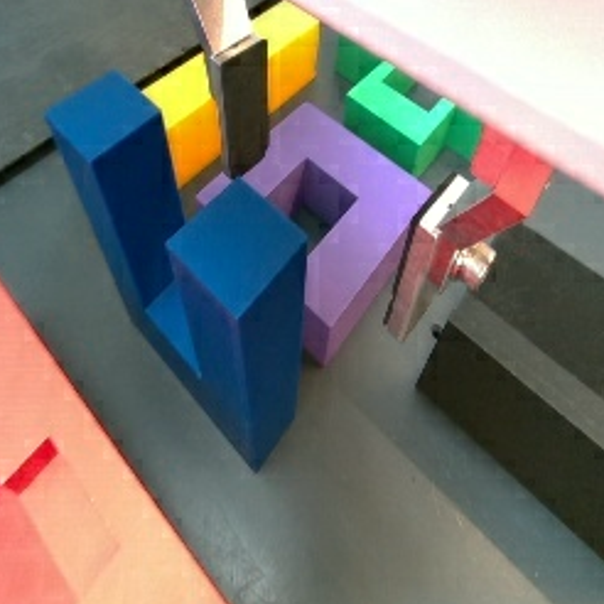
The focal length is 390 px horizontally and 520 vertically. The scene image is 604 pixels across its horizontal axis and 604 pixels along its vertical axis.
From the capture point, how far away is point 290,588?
0.161 metres

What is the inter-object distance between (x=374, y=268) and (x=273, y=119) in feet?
0.493

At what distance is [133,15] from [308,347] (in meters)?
0.249

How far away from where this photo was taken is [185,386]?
0.197 m

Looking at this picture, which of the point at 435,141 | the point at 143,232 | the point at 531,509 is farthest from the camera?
the point at 435,141

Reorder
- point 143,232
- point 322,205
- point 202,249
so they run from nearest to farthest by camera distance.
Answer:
point 202,249
point 143,232
point 322,205

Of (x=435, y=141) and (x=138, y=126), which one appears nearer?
(x=138, y=126)

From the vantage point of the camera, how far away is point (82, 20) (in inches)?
10.90

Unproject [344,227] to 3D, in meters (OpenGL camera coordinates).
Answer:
(0.024, 0.031, -0.215)

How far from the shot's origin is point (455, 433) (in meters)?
0.197

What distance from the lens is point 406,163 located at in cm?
26.4

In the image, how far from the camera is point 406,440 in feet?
0.635

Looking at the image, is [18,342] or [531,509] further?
[531,509]

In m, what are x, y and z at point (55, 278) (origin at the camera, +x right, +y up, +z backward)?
(-0.148, 0.010, -0.224)

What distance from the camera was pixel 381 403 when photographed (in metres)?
0.202

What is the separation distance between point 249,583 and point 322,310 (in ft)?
0.317

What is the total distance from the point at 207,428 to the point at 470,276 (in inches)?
5.23

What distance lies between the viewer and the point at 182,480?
178 millimetres

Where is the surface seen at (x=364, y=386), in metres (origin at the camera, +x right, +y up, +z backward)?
(0.033, -0.034, -0.205)

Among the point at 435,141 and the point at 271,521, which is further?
the point at 435,141

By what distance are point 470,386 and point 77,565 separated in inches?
6.47

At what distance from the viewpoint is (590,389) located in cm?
20.5

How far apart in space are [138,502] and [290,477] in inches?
3.05
